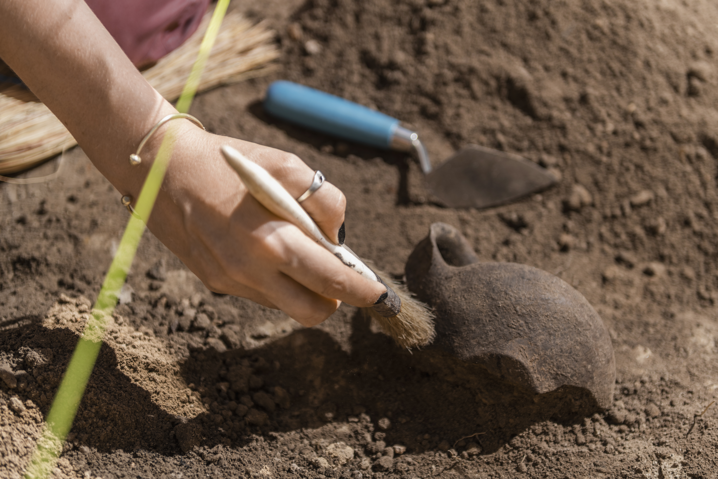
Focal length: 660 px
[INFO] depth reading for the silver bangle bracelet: 38 centimeters
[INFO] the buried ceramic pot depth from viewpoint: 42 centimeters
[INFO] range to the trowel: 62 centimeters
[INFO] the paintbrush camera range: 41 centimeters
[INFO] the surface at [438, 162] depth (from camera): 64 centimeters
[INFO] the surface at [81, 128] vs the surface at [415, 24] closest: The surface at [81, 128]
